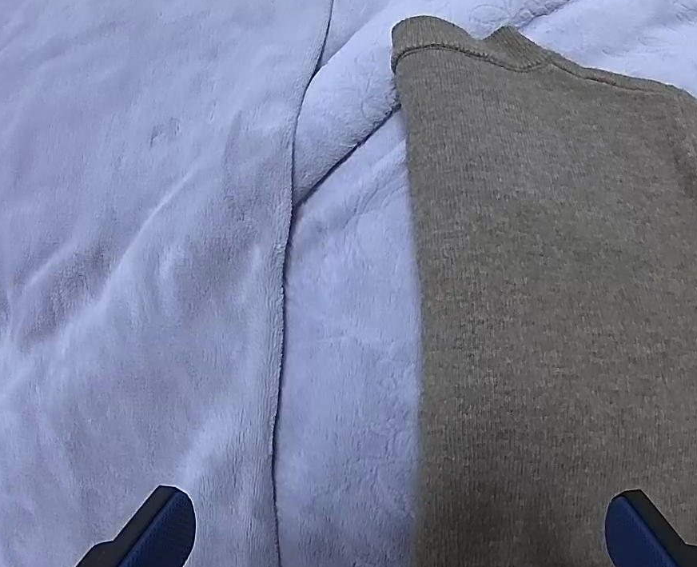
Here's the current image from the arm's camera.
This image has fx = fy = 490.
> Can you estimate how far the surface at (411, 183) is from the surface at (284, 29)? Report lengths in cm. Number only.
14.8
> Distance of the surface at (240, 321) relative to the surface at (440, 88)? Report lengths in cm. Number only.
16.2
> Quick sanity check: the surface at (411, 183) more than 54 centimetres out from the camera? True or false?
False.
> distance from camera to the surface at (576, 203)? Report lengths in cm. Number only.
21.3
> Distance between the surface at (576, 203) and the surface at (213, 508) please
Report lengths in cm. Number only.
22.6
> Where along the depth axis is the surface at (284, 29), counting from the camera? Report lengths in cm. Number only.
29.4
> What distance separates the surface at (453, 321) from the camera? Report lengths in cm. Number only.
20.9
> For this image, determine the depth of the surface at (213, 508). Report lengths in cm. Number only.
21.6
